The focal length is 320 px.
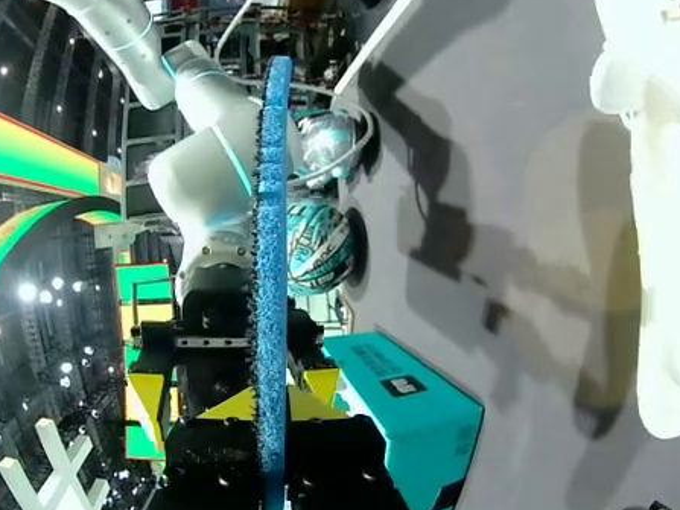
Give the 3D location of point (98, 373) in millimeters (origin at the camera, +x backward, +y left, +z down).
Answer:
(-4895, 4877, 2438)

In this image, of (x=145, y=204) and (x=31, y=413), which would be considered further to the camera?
(x=31, y=413)

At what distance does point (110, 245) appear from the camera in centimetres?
568.0

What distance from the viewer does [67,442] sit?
3538 mm

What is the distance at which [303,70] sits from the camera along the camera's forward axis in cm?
253.1

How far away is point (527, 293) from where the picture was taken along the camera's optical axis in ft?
0.98

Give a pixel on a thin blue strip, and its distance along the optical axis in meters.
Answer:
(271, 256), 0.072 meters

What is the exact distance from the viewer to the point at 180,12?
1.82 meters

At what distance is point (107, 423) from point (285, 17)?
762.8cm

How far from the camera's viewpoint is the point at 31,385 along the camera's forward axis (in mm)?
3034

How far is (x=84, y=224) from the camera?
4.86m

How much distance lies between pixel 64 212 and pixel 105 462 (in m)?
5.24

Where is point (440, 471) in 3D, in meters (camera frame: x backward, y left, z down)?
(-0.338, -0.144, 0.276)

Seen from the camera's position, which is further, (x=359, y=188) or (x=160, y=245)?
(x=160, y=245)

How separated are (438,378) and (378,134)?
0.48 m

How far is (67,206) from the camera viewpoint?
155.44 inches

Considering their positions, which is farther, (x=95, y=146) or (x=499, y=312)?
(x=95, y=146)

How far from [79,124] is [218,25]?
4.52m
